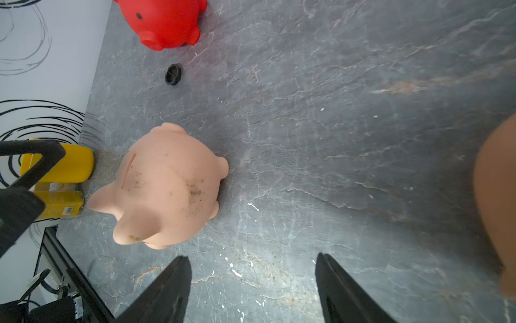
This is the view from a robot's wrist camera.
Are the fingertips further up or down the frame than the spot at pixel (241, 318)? The fingertips are further up in the frame.
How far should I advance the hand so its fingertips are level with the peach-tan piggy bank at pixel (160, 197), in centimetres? Around 6.5 centimetres forward.
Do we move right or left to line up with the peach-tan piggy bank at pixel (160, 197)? Left, judging by the image.
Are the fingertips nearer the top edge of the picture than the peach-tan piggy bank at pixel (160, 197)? No.
